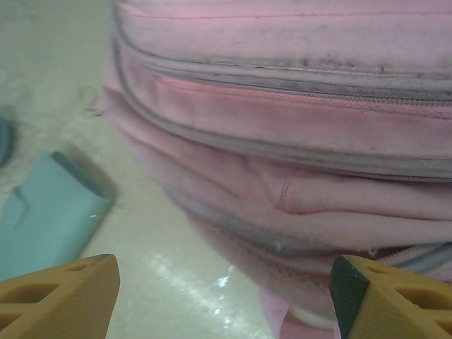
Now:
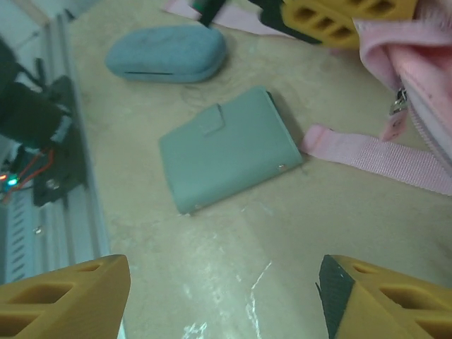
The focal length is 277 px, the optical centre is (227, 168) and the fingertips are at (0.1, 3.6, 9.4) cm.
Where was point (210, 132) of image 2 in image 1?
[18, 221]
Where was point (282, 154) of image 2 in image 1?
[90, 205]
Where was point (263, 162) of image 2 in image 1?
[76, 223]
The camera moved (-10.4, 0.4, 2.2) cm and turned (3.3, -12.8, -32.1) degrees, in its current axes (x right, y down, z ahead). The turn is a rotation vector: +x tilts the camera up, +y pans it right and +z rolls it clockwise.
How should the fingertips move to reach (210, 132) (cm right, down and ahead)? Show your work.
Same point in image 1: (18, 221)
Lens distortion: small
Without the rotation = (18, 221) rotated by (-3.3, 12.8, 32.1) degrees = (99, 140)
Parallax in x = 99 - 210 = -111 px
Pixels from centre = 99 - 227 = -128 px
Depth = (focal length · move right - pixels from centre · move ahead) / parallax = (277 · (-10.4) - (-128) · 2.2) / (-111) = (-2880.8 - (-281.6)) / (-111) = -2599.2 / (-111) = 23.4 cm
Right of the camera = (x - centre x) · depth / focal length = (210 - 227) · 23.4 / 277 = -1.4 cm
Down from the camera = (y - centre y) · depth / focal length = (132 - 168) · 23.4 / 277 = -3.0 cm
From the fingertips = (right, down, depth) - fingertips = (-1.4, -3.0, 23.4) - (0.1, 3.6, 9.4) = (-1.5, -6.6, 14.0) cm
Would the fingertips close on that exact spot? no
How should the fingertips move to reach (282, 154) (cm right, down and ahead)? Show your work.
Same point in image 1: (90, 205)
Lens distortion: small
Without the rotation = (90, 205) rotated by (-3.3, 12.8, 32.1) degrees = (155, 160)
Parallax in x = 155 - 282 = -127 px
Pixels from centre = 155 - 227 = -72 px
Depth = (focal length · move right - pixels from centre · move ahead) / parallax = (277 · (-10.4) - (-72) · 2.2) / (-127) = (-2880.8 - (-158.4)) / (-127) = -2722.4 / (-127) = 21.4 cm
Right of the camera = (x - centre x) · depth / focal length = (282 - 227) · 21.4 / 277 = 4.2 cm
Down from the camera = (y - centre y) · depth / focal length = (154 - 168) · 21.4 / 277 = -1.1 cm
From the fingertips = (right, down, depth) - fingertips = (4.2, -1.1, 21.4) - (0.1, 3.6, 9.4) = (4.1, -4.7, 12.0) cm
Would the fingertips close on that exact spot? no
